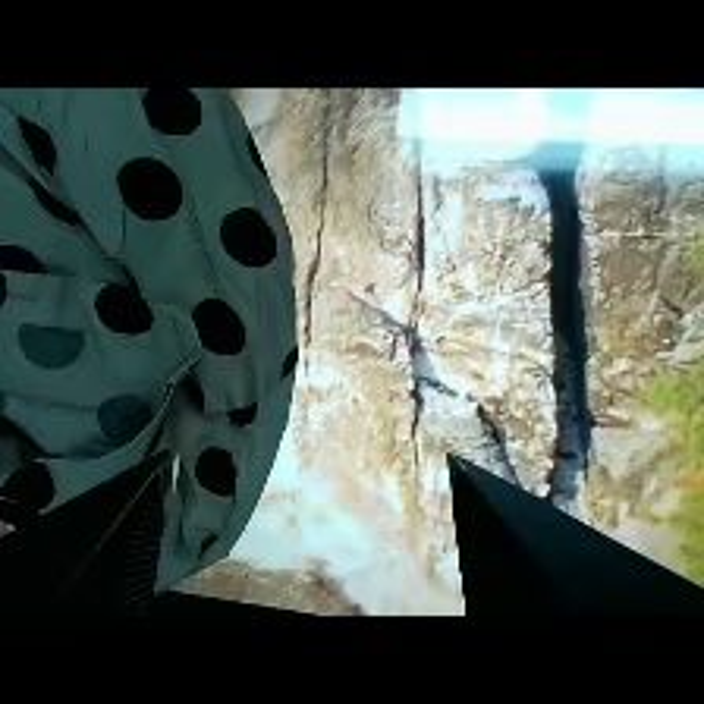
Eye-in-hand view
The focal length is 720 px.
[request] how far apart the spot at [623, 237] and the spot at [306, 432]
[A] 102 millimeters
[B] 455 millimeters
[C] 276 millimeters
[D] 168 millimeters
[reply] [D] 168 millimeters
[request] Quick one: depth of the spot at [595, 507]?
[A] 178 millimeters
[B] 321 millimeters
[reply] [B] 321 millimeters
[request] What distance separates the spot at [680, 441] from the camera?
[A] 315 millimeters
[B] 164 millimeters
[C] 85 millimeters
[reply] [A] 315 millimeters
[request] Find the depth of the spot at [623, 237].
[A] 177 millimeters
[B] 320 millimeters
[reply] [B] 320 millimeters
[request] What's the depth to the spot at [306, 432]?
[A] 238 millimeters
[B] 347 millimeters
[reply] [B] 347 millimeters
[request] The spot at [627, 463] — depth?
[A] 76 millimeters
[B] 156 millimeters
[C] 319 millimeters
[D] 654 millimeters
[reply] [C] 319 millimeters
[request] what is distance between the spot at [447, 579] and the spot at [611, 385]
[A] 493 millimeters
[B] 115 millimeters
[C] 238 millimeters
[reply] [B] 115 millimeters
